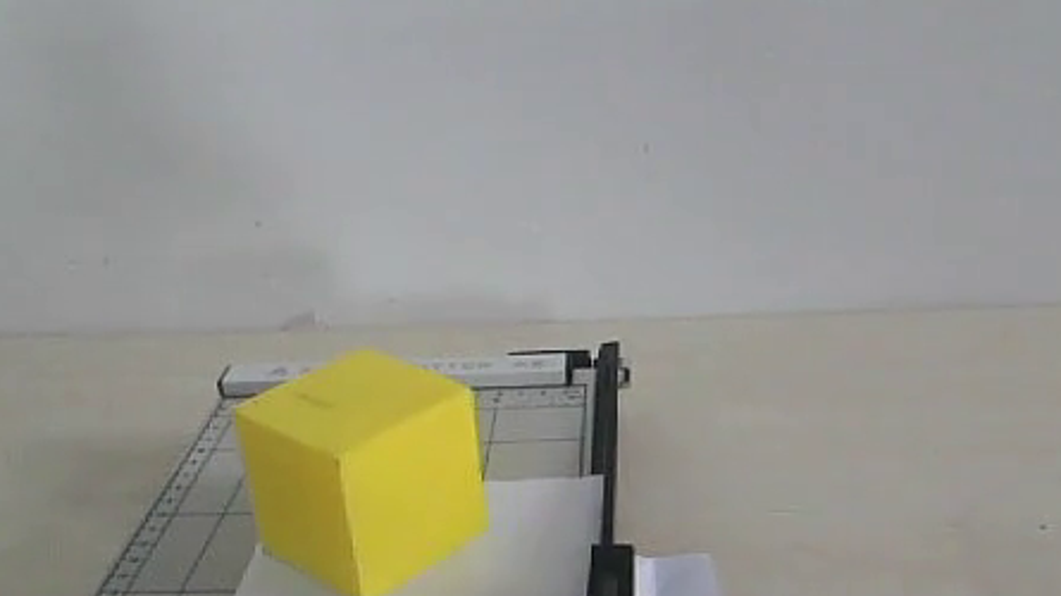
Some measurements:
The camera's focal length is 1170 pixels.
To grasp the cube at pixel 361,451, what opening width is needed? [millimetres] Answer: 83 millimetres.
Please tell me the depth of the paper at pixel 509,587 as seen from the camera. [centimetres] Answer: 40.9 centimetres.
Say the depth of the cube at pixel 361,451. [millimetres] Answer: 382 millimetres.
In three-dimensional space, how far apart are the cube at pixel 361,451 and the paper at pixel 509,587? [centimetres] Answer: 7.2 centimetres.
